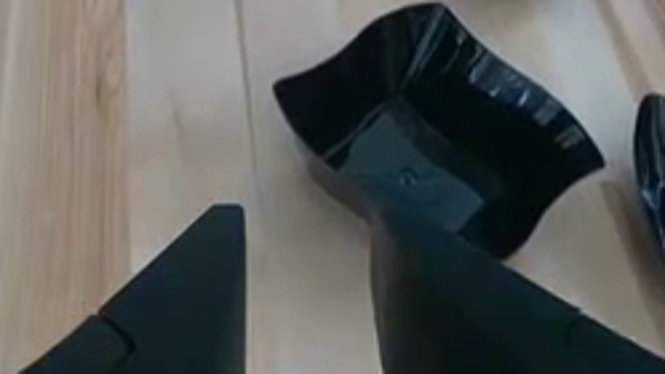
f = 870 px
Quick one: is the wavy-edged dish under 5 centimeters wide?
nope
At what distance from the camera does the wavy-edged dish appear in centimeters? A rough figure will do. Tell me briefly.
Approximately 32 centimeters.
